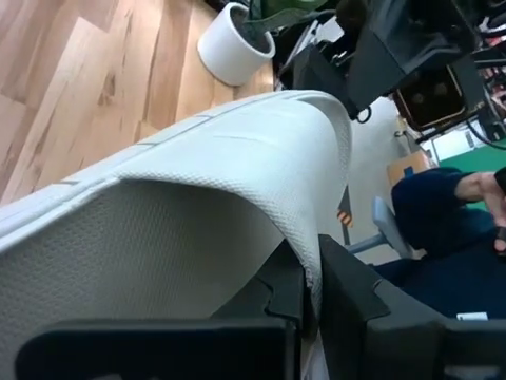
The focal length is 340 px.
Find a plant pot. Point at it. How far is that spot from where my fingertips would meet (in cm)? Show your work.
Where the fingertips would meet: at (314, 252), depth ≈ 11.0 cm
Plant pot: at (232, 59), depth ≈ 49.7 cm
Forward = object depth - fingertip depth = 49.7 - 11.0 = 38.7 cm
Right of the fingertips ≈ -8.3 cm
Down from the fingertips ≈ -21.3 cm
Distance = √(forward² + right² + down²) = √(38.7² + (-8.3)² + (-21.3)²) = 44.9 cm
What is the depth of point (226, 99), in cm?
52.0
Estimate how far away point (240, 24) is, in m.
0.493
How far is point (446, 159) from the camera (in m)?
3.775
